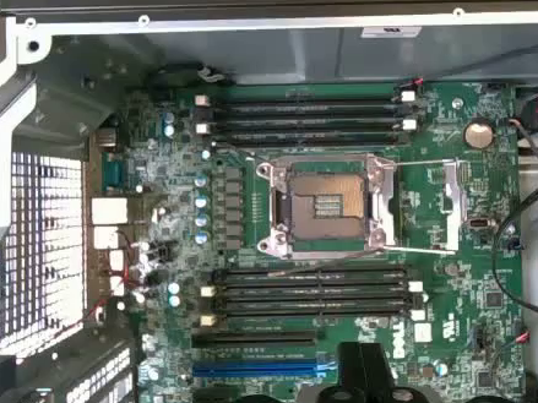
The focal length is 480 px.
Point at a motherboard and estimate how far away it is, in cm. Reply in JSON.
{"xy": [306, 219], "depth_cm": 35.5}
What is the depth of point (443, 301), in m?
0.35
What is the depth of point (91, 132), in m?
0.31
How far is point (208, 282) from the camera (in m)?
0.34
